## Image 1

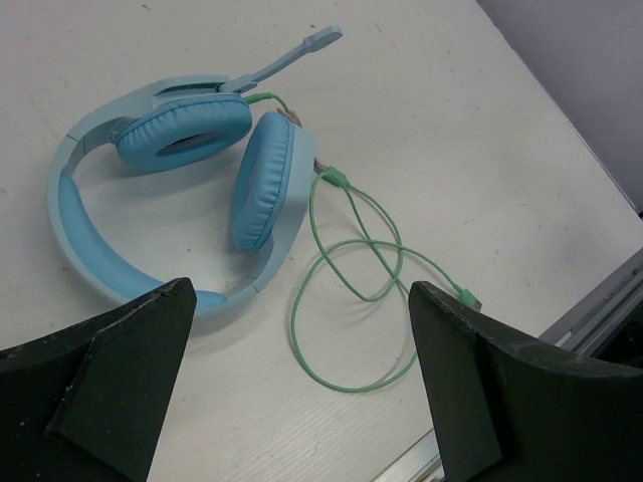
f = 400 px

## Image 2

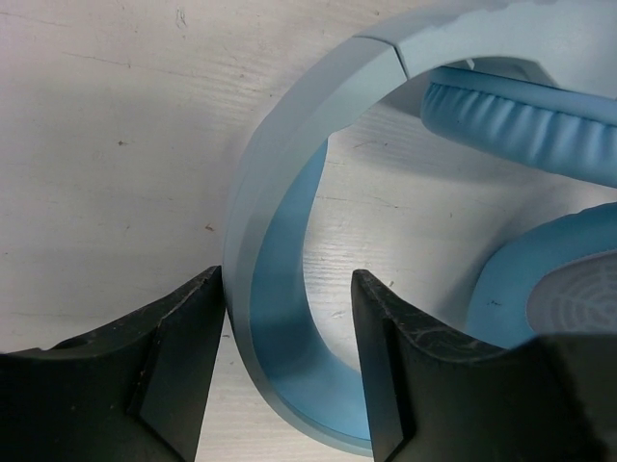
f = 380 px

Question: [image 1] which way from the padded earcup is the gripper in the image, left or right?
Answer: right

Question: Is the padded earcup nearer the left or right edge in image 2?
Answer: right

